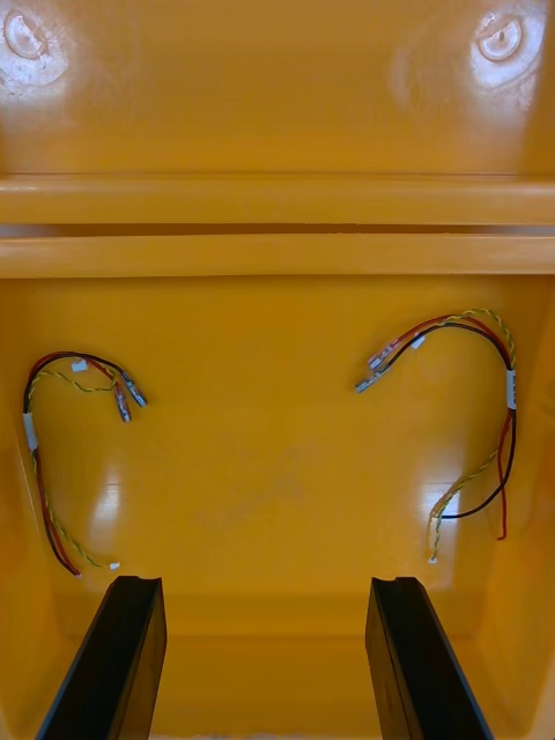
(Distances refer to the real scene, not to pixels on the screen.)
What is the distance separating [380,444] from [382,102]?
179mm

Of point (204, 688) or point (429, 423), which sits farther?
point (204, 688)

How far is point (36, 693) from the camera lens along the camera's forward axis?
28.4cm

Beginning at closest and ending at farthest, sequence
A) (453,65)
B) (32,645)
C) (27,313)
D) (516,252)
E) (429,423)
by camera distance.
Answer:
(516,252), (453,65), (27,313), (429,423), (32,645)

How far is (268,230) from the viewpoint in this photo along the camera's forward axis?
0.544ft

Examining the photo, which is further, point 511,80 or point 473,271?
point 511,80

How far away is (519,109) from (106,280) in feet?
0.704

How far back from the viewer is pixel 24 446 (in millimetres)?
266

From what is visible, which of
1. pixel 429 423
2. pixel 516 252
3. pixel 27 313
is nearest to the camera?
pixel 516 252

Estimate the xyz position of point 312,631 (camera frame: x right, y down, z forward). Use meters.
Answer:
(0.032, 0.188, 0.324)

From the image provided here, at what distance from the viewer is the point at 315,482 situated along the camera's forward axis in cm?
27.9

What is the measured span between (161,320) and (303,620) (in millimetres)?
232

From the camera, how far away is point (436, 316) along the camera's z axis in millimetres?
242

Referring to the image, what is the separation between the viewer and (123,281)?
0.234 meters

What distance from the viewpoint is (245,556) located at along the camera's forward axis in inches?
11.81

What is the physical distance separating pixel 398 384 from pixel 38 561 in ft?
0.834

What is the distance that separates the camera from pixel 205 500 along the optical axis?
28.3 cm

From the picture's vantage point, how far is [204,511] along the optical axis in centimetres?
28.7

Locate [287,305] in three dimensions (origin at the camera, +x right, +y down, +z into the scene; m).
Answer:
(0.010, -0.033, 0.240)

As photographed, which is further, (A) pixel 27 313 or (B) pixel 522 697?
(B) pixel 522 697

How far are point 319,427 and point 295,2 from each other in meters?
0.205

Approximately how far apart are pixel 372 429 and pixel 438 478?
55mm

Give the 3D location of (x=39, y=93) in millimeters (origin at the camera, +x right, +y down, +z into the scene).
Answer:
(-103, -125, 204)
